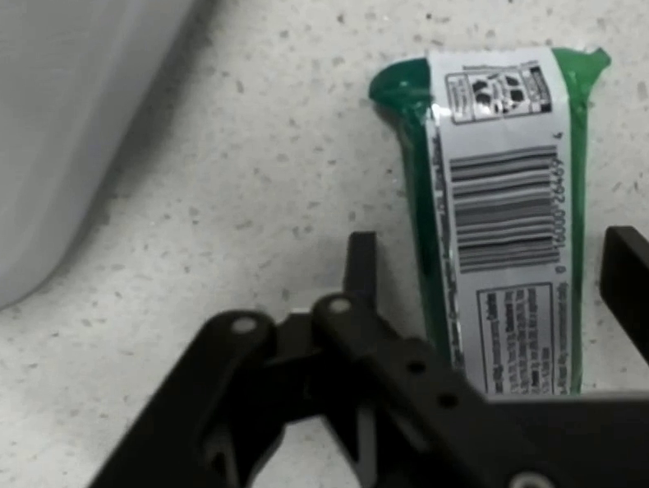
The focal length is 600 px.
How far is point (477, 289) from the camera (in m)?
0.15
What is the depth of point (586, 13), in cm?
14.3
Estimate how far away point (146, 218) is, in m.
0.17
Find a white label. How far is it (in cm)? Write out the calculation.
Location: (499, 120)
Edges: (438, 228), (570, 220)
Span in the image = √((570 − 438)² + (228 − 220)²) = 132 px
Physical span ≈ 3.2 cm
Depth = focal length × physical span ÷ span in the image = 600 × 3.2 ÷ 132 = 14.5 cm
